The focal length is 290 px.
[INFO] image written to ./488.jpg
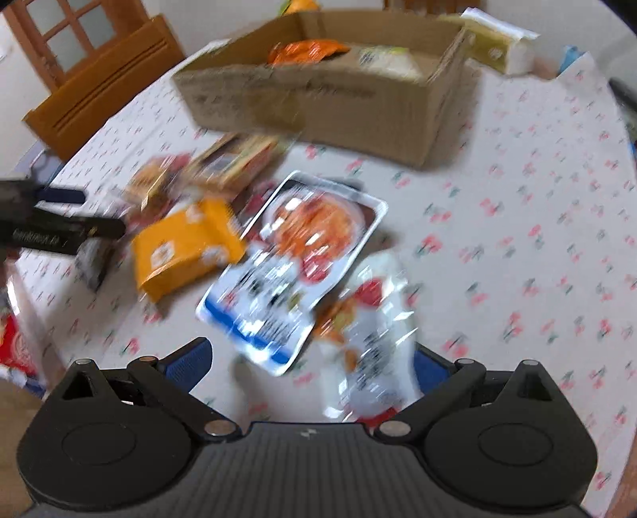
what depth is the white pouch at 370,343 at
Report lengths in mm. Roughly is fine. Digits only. 146
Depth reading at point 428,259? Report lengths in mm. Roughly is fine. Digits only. 179
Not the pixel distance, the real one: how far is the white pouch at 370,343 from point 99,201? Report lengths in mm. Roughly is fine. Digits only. 339
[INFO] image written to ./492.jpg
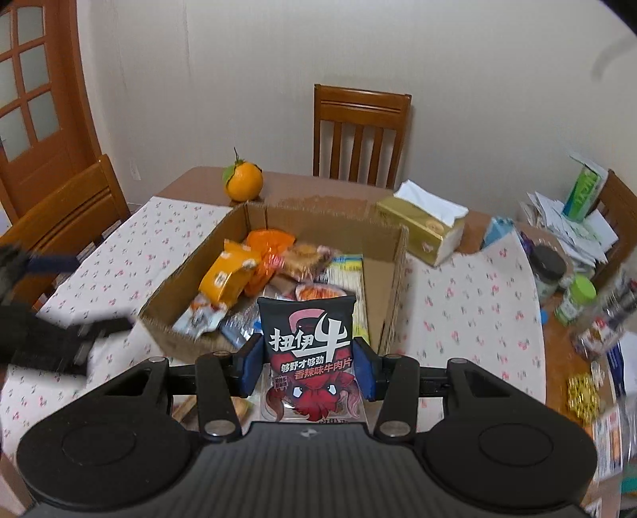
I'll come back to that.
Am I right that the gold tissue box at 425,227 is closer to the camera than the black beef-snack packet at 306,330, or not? no
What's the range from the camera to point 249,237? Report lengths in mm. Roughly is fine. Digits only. 458
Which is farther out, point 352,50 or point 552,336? point 352,50
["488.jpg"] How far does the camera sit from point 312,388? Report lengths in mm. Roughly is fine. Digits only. 155
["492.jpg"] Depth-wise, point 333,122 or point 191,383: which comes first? point 191,383
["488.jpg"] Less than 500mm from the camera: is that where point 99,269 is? yes
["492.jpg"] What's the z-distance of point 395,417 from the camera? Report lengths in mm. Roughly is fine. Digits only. 61
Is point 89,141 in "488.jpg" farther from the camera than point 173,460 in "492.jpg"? yes
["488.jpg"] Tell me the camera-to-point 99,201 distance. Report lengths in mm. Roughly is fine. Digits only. 286
